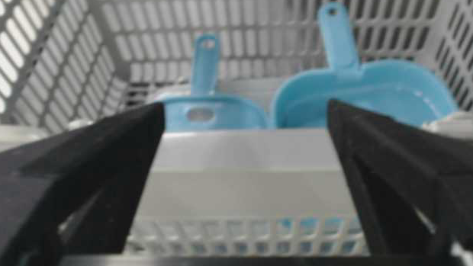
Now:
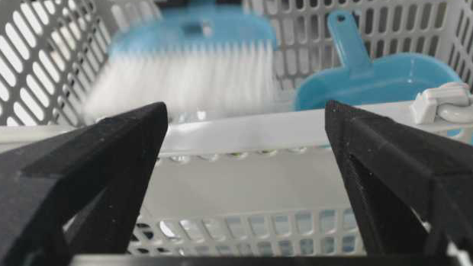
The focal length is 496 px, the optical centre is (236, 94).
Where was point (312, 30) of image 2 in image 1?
[301, 10]
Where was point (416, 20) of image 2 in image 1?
[408, 9]
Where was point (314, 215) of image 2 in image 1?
[295, 221]
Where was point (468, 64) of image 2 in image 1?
[457, 61]
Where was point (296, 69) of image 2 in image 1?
[280, 51]
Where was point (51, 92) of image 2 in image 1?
[19, 65]
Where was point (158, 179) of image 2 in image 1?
hidden
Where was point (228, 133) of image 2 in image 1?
[216, 148]
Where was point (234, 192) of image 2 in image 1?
[215, 199]
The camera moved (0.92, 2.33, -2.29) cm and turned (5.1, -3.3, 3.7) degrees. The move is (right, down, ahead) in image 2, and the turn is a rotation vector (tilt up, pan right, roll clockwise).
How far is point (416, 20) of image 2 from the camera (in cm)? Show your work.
In image 1: (408, 9)
Lens distortion: small
With the camera's turn undone = (408, 9) rotated by (-5.1, 3.3, -3.7) degrees = (434, 41)
Parallax in y = 41 - 20 = 21 px
Pixels from centre = 41 - 94 = -53 px
Depth = (focal length * move down - pixels from centre * move ahead) / parallax = (496 * 2.33 - (-53) * (-2.29)) / 21 = (1155.68 - 121.37) / 21 = 1034.31 / 21 = 49.3 cm
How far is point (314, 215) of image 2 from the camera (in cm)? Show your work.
In image 1: (295, 221)
Lens distortion: small
With the camera's turn undone = (295, 221) rotated by (-5.1, 3.3, -3.7) degrees = (336, 265)
Parallax in y = 265 - 215 = 50 px
Pixels from centre = 265 - 94 = 171 px
Depth = (focal length * move down - pixels from centre * move ahead) / parallax = (496 * 2.33 - 171 * (-2.29)) / 50 = (1155.68 - (-391.59)) / 50 = 1547.27 / 50 = 30.9 cm
